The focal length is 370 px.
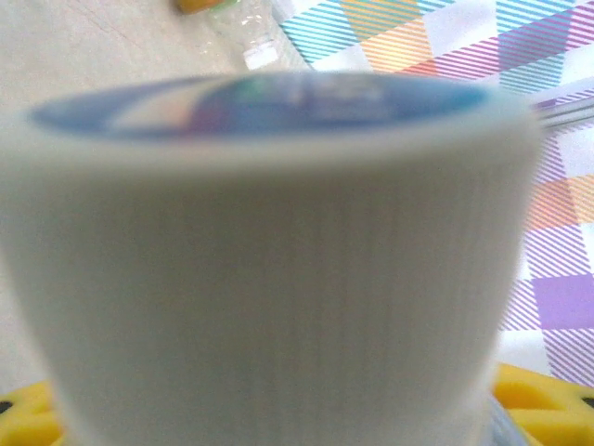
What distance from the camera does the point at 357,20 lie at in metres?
0.49

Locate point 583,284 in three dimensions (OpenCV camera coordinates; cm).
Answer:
(49.1, 10.2, 60.7)

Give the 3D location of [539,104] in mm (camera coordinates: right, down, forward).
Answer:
(460, -222, 669)

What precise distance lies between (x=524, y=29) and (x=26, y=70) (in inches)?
23.39

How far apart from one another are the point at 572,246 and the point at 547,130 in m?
0.23

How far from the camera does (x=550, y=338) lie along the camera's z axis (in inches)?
23.98

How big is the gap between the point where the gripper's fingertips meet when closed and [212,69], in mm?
306

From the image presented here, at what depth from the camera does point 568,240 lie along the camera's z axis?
0.63 meters

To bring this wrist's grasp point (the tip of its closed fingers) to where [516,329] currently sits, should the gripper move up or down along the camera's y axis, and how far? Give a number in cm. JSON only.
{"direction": "down", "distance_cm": 15.0}

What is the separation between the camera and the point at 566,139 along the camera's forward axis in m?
0.68

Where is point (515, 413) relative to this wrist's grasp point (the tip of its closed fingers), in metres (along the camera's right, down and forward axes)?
(0.036, -0.004, -0.034)

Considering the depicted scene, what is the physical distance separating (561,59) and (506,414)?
694 mm

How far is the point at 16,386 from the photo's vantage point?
6.45 inches

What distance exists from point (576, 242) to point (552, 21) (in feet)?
1.19

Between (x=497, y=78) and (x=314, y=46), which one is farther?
(x=497, y=78)

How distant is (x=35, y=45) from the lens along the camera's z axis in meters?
0.20

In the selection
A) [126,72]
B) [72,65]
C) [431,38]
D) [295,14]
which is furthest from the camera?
[431,38]

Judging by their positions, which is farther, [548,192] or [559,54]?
[548,192]

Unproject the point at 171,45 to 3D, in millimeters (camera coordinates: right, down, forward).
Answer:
(-97, -143, 290)

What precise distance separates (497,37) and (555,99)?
0.23 m

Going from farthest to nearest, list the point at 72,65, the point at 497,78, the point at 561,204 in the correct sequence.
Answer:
the point at 561,204, the point at 497,78, the point at 72,65

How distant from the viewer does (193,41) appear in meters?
0.32

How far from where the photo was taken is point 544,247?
0.65 meters

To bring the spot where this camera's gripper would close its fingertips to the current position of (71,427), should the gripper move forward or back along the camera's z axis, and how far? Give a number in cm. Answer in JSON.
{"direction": "back", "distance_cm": 3.5}

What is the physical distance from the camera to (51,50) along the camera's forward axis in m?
0.20

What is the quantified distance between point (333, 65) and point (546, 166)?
1.488 feet
